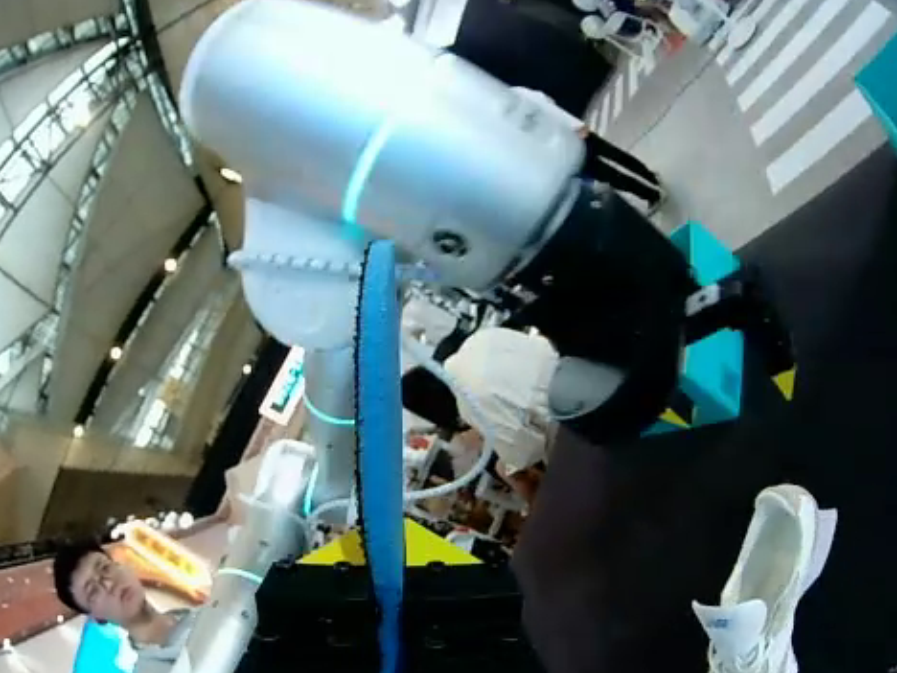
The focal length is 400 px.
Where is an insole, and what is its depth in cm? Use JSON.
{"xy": [378, 459], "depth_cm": 8.6}
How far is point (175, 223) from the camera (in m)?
5.385
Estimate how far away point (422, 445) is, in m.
2.799
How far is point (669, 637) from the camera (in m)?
0.349
